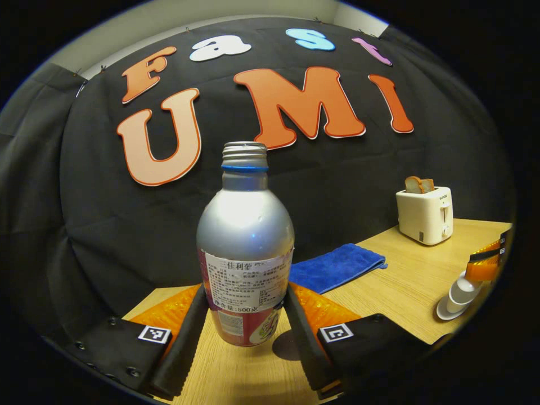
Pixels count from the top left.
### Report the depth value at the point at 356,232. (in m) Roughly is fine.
0.51 meters.

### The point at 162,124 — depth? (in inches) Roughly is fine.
16 inches.

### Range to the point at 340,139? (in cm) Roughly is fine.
47 centimeters.

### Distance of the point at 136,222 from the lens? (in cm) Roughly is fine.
41 centimeters.

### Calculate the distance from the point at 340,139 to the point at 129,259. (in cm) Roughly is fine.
76 centimeters.

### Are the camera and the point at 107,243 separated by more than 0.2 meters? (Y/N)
Y.

